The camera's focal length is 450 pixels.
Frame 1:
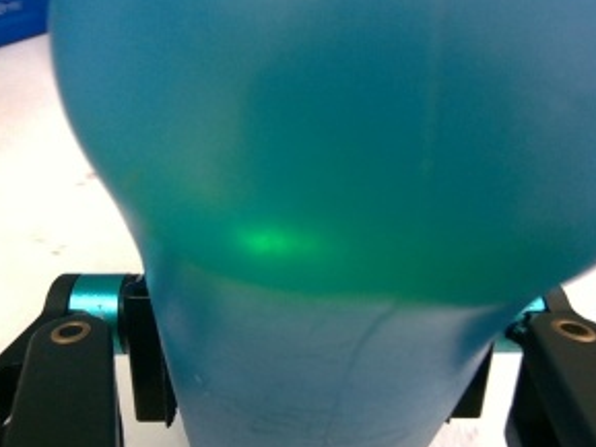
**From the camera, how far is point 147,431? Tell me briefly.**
Roughly 17.9 centimeters from the viewpoint.

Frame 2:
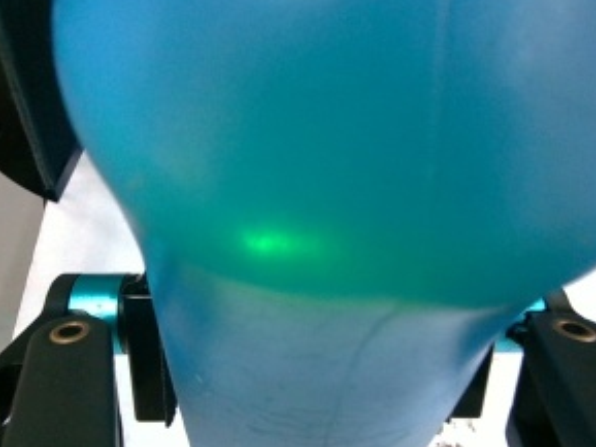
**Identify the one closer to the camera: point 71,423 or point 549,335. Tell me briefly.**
Closer: point 71,423

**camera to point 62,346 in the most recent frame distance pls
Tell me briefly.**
It's 6.1 centimeters away.

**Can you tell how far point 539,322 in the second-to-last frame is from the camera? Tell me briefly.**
That's 7.6 centimeters.

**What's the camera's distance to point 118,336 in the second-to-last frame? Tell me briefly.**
Somewhere near 8.4 centimeters.

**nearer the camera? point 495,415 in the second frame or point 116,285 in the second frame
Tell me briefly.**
Point 116,285 in the second frame is in front.

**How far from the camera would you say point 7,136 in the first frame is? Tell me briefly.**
It's about 28.9 centimeters away.

